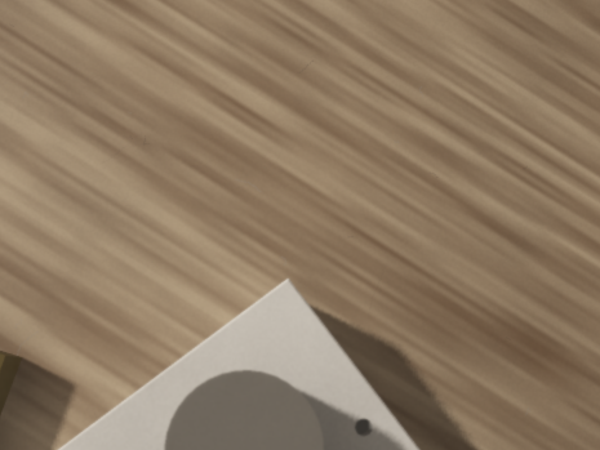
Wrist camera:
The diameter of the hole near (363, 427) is 0.004 meters.
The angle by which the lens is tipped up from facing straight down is 14 degrees.
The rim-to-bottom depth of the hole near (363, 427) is 0.006 meters.
